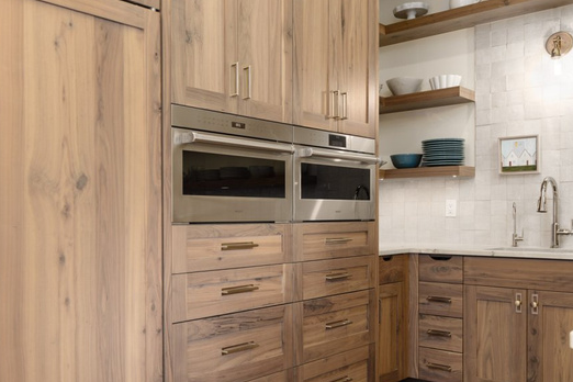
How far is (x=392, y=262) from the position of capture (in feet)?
11.6

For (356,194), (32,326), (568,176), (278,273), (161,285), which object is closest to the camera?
(32,326)

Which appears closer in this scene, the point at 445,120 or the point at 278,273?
the point at 278,273

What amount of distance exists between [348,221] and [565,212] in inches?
57.4

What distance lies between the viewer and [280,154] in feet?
8.49

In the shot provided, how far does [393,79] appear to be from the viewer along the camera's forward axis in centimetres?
408

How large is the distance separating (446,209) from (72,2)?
3033 millimetres

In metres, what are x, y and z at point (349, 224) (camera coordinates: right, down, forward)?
(0.31, 0.18, 3.06)

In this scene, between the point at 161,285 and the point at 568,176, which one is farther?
the point at 568,176

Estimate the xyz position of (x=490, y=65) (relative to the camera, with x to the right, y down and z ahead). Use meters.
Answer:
(1.28, -0.80, 4.03)

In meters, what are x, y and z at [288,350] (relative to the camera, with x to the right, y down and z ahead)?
(0.00, 0.72, 2.61)

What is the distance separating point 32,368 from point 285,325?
1.26 metres

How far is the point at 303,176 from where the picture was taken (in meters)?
2.74

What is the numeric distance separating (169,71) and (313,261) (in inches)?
46.5

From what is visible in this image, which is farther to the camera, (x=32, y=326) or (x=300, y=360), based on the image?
(x=300, y=360)

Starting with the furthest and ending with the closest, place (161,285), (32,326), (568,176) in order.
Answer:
(568,176) → (161,285) → (32,326)

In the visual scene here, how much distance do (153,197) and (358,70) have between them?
1.60 m

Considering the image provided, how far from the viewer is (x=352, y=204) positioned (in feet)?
10.2

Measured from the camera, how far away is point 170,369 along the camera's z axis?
2.03 metres

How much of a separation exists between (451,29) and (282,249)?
231 cm

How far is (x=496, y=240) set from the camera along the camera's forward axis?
154 inches

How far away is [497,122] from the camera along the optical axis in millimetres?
3971

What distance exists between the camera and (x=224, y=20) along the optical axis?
7.62ft
